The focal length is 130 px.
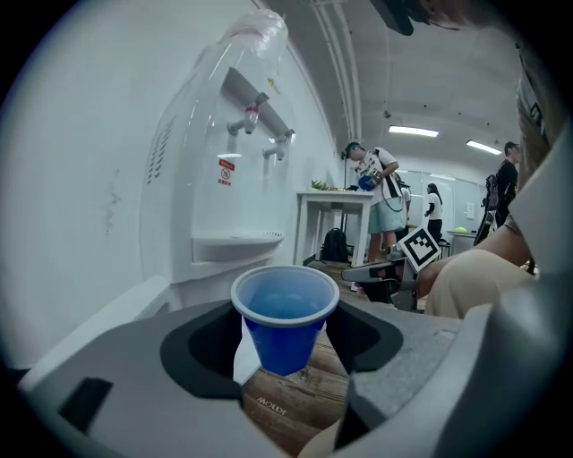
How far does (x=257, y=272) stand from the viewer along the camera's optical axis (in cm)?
10.4

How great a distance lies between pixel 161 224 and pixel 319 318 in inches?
7.15

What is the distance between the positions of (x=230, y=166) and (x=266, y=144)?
13.7cm

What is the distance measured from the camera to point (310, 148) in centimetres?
135.2

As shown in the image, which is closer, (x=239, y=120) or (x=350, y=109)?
(x=239, y=120)

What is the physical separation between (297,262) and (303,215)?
0.425 meters

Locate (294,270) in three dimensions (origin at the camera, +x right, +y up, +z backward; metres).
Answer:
(0.007, -0.034, -0.108)

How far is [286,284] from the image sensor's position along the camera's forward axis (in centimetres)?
10.8

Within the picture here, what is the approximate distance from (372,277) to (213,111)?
15.69 inches

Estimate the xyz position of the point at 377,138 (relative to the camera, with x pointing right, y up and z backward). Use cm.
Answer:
(266.2, 263.9, -306.0)

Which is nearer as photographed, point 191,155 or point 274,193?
point 191,155

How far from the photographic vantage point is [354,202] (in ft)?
3.131

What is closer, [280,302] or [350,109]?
[280,302]

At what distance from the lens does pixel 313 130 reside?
1431mm

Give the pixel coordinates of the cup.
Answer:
(285, 316)

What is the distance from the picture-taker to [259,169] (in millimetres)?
295

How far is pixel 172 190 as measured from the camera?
12.3 centimetres

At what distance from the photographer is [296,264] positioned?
46.65 inches
